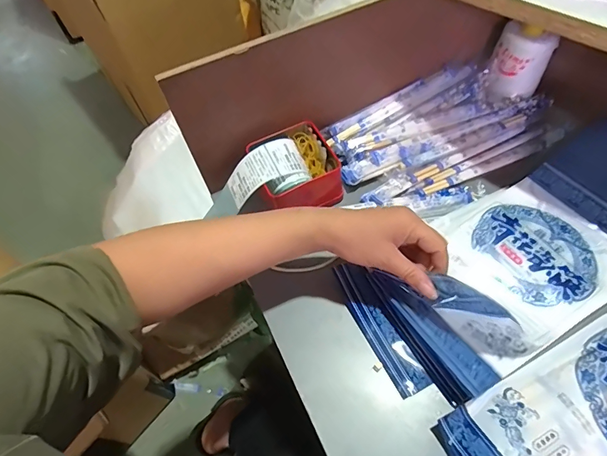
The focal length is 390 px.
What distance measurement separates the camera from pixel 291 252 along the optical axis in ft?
1.195

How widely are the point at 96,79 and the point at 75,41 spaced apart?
276 mm

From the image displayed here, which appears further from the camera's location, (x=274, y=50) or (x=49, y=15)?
(x=49, y=15)

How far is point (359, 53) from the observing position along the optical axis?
1.529 ft

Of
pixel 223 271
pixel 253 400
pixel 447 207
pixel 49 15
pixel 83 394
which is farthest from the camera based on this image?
pixel 49 15

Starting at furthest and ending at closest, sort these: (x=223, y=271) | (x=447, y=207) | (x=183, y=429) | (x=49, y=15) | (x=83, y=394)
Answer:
1. (x=49, y=15)
2. (x=183, y=429)
3. (x=447, y=207)
4. (x=223, y=271)
5. (x=83, y=394)

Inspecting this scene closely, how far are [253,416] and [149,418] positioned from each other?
0.297 m

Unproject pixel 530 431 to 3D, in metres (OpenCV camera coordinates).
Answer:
(0.190, 0.171, 0.327)

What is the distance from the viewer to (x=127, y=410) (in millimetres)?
785

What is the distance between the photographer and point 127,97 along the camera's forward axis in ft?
5.593

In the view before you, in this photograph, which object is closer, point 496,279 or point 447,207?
point 496,279

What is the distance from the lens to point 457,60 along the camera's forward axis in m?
0.544

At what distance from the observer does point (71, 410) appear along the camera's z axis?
28.3 centimetres

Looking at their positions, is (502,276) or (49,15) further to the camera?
(49,15)

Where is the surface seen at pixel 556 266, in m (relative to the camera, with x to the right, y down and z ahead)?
(0.265, 0.040, 0.409)

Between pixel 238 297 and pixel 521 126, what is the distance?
1.835ft

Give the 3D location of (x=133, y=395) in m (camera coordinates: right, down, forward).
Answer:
(-0.338, 0.332, 0.777)

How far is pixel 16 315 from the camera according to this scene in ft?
0.821

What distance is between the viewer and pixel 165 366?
35.39 inches

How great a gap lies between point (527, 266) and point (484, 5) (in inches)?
10.53

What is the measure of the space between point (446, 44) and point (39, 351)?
1.790 ft

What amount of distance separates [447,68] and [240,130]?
299mm

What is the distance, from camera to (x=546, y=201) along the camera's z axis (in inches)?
18.14
